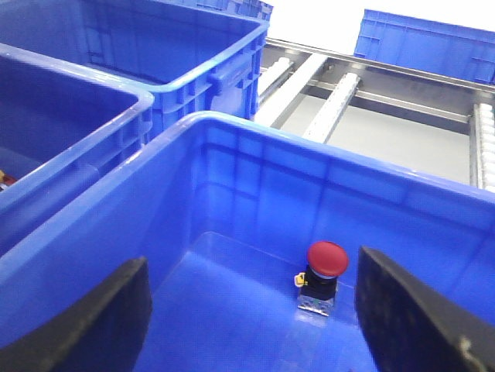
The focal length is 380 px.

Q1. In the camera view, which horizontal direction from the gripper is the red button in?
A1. right

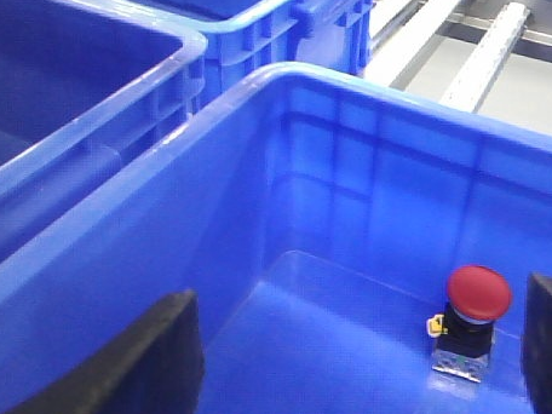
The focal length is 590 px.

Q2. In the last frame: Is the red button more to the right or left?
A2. right

